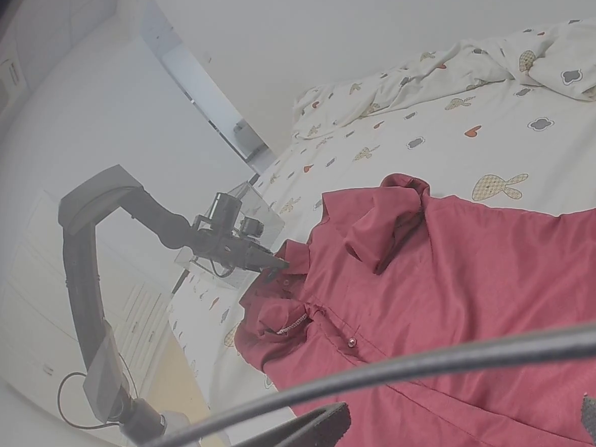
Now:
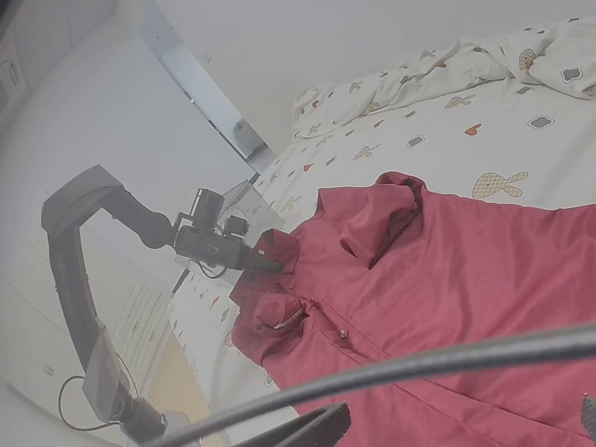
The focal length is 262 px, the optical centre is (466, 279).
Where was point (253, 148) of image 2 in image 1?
[253, 149]
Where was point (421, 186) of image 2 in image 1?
[425, 189]
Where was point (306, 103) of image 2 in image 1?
[306, 104]
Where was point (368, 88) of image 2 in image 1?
[368, 89]
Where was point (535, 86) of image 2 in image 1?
[535, 87]
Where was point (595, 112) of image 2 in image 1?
[595, 113]
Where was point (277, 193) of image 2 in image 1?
[277, 194]
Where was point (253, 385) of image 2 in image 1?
[251, 385]
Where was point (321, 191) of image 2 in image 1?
[325, 194]
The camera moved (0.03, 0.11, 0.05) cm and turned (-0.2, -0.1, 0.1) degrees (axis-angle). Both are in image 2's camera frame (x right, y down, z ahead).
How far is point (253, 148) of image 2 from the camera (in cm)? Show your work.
Match in image 1: (253, 149)
Lens distortion: too large to triangulate
Estimated depth ≈ 354.3 cm
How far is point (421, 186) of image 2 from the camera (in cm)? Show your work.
Match in image 1: (425, 189)
Lens distortion: small
Corrected for the turn = (425, 189) rotated by (0.2, 0.1, -0.1) degrees = (425, 188)
Disparity in x = 425 - 421 = 4 px, too small to triangulate
Estimated depth ≈ 37.1 cm
